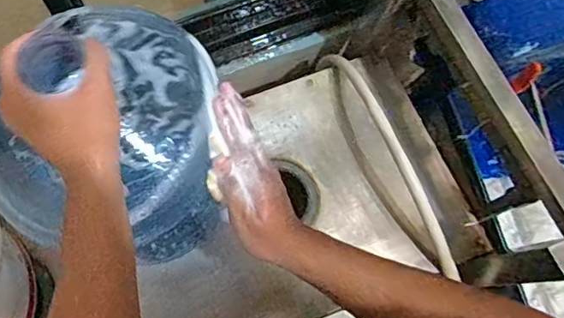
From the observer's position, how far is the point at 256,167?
1.643 ft

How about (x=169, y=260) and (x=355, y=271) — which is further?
(x=169, y=260)

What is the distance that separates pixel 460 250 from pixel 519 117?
0.804 ft

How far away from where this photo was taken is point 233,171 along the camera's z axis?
0.494 meters

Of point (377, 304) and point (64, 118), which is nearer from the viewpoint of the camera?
point (64, 118)

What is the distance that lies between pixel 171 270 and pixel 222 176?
0.354 m

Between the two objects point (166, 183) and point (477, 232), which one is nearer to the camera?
point (166, 183)

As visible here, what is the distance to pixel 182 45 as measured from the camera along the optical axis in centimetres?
49.9

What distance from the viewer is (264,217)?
1.647 feet

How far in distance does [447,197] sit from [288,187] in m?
0.244

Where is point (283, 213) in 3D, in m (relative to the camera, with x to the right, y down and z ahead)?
(-0.002, 0.052, 0.520)

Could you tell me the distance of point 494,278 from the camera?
32.85 inches

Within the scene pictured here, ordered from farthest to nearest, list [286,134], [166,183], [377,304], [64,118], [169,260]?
[286,134]
[169,260]
[377,304]
[166,183]
[64,118]

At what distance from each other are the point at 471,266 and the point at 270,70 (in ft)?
1.560

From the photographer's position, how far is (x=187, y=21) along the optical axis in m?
0.968

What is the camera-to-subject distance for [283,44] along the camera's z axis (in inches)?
38.94

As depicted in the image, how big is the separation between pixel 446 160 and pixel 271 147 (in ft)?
0.892

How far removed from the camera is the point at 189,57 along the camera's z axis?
49.5 centimetres

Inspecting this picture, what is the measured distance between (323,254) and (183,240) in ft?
1.076

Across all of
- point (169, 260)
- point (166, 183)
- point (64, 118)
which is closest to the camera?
point (64, 118)

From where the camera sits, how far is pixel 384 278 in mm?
522

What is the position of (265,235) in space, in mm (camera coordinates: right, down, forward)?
(-19, 72, 505)

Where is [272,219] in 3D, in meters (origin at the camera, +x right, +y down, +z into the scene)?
(-0.012, 0.058, 0.506)
